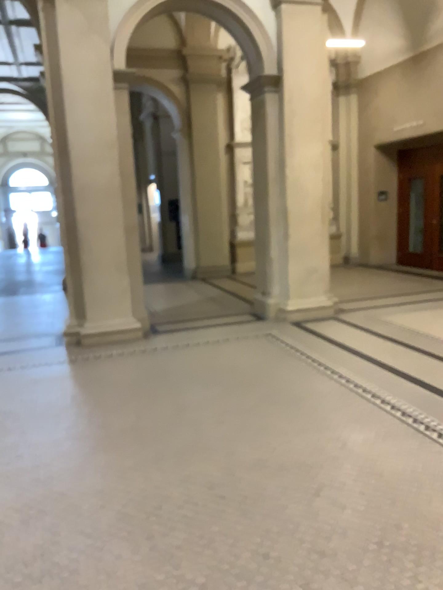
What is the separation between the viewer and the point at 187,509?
2.62m

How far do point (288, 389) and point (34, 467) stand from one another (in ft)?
6.79

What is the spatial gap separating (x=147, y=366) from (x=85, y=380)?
0.62 meters

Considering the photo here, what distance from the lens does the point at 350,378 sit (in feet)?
14.4

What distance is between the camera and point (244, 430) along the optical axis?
3494 millimetres

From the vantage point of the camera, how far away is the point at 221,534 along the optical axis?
2.41 meters

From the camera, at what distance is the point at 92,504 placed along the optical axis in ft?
8.82

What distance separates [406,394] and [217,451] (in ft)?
5.54

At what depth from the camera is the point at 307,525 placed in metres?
2.44

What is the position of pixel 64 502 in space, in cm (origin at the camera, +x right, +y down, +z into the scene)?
(-85, 116, 272)

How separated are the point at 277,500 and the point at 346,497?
14.4 inches

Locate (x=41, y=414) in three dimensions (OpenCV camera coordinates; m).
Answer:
(-1.40, 0.99, 3.91)

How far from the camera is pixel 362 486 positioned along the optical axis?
9.02 ft

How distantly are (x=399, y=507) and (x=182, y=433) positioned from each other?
1513 millimetres

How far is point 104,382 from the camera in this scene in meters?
4.56

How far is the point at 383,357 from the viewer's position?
15.9 feet

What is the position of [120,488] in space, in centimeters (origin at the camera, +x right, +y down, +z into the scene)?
(-57, 113, 283)
